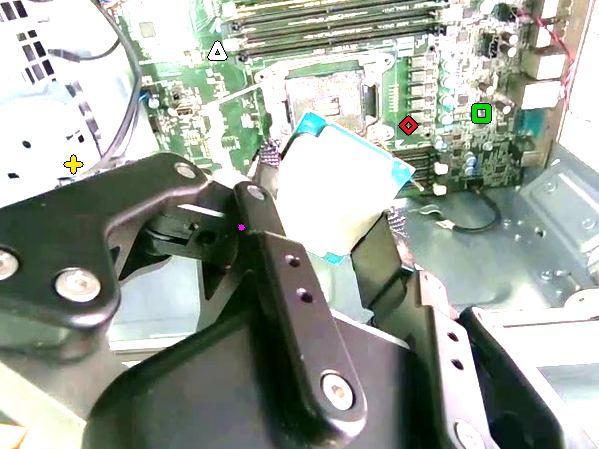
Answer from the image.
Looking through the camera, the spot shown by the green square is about 12.2 in away.
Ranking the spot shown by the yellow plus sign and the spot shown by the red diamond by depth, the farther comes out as the spot shown by the red diamond.
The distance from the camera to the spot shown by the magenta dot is 3.9 in.
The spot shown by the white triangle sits 11.2 in from the camera.
